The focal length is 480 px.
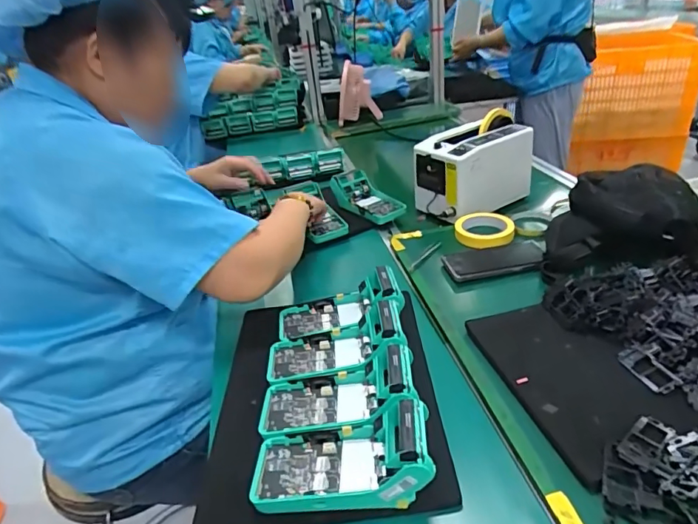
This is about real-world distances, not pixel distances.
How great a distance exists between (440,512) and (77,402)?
53.3 cm

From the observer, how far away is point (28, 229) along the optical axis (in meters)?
0.599

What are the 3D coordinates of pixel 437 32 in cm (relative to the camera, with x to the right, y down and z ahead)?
(34.0, -87.5, 182.8)

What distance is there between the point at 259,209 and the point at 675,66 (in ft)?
7.481

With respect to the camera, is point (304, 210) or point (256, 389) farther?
point (304, 210)

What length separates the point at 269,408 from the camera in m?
0.552

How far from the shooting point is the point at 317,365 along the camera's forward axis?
60.7cm

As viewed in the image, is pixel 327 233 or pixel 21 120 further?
pixel 327 233

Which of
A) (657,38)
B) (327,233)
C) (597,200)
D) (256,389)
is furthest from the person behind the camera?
(657,38)

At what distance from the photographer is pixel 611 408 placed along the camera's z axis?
1.587ft

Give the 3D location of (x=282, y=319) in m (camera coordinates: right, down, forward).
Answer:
(-0.096, 0.084, 0.710)

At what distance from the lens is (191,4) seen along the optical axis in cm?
136.9

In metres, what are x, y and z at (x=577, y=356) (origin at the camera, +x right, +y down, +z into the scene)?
(0.273, 0.113, 0.562)

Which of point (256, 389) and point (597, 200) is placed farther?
point (597, 200)

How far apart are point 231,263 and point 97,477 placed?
0.394m

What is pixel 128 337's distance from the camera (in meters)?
0.709

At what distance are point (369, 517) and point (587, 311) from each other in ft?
1.177

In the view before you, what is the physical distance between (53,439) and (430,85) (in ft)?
5.970

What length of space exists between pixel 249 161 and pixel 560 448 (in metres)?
0.739

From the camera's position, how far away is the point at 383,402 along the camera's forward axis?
49.1 centimetres

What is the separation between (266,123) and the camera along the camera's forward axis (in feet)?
5.582

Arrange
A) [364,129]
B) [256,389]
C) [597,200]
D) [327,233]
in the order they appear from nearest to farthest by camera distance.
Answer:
[256,389], [597,200], [327,233], [364,129]

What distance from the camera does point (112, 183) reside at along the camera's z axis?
613mm
